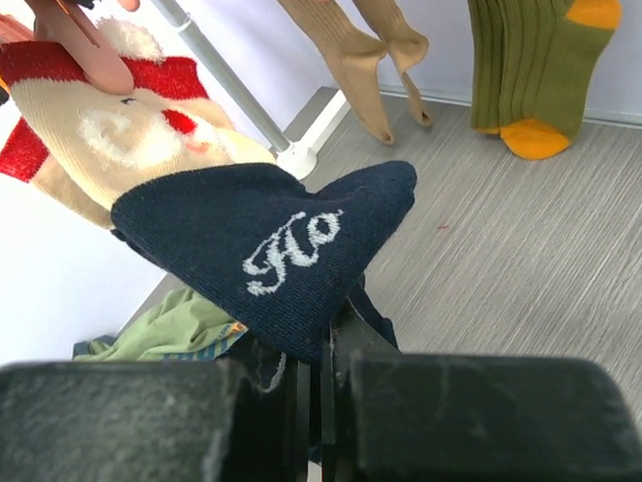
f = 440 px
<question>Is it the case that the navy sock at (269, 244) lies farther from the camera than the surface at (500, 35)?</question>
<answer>no</answer>
